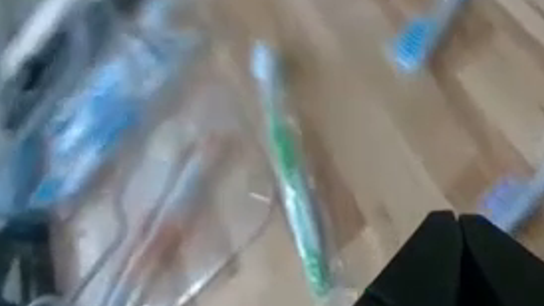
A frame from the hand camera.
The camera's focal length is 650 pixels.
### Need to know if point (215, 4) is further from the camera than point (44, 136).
nope

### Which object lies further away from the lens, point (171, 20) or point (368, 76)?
point (171, 20)

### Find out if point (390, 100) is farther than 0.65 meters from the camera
nope

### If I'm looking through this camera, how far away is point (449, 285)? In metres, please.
0.075

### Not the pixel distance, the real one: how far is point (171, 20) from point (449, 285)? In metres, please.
0.525

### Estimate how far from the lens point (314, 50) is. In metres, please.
0.429

